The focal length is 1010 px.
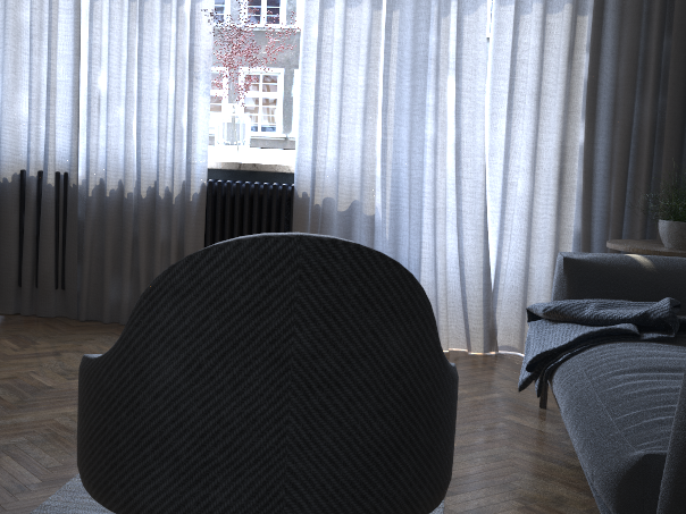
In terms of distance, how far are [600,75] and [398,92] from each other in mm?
918

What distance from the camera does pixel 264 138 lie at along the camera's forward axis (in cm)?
525

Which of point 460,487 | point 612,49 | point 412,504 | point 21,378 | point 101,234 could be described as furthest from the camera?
point 101,234

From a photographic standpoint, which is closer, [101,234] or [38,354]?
[38,354]

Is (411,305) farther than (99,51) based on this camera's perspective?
No

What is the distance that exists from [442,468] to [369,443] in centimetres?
20

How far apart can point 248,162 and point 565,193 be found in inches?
60.7

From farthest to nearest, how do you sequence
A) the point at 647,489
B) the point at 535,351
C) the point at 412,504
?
the point at 535,351, the point at 647,489, the point at 412,504

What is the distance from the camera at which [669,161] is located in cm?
461

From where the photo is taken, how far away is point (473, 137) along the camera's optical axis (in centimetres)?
469

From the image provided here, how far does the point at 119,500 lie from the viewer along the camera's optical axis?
59.6 inches

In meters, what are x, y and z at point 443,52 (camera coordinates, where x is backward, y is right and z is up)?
(-4.65, 0.46, 0.94)

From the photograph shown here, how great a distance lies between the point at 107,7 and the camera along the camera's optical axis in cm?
489

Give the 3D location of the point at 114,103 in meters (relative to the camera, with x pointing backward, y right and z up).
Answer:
(-4.89, -1.12, 0.75)

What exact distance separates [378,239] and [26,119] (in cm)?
187

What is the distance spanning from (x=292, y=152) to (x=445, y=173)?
0.91 metres

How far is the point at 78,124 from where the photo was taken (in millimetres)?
4927

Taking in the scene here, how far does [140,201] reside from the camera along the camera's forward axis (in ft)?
16.1

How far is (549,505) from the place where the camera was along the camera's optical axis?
107 inches

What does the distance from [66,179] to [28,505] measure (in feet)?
9.11

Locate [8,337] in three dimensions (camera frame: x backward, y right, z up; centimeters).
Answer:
(-454, -152, -37)

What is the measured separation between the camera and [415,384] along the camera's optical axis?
1506 mm

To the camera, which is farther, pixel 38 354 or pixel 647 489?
pixel 38 354
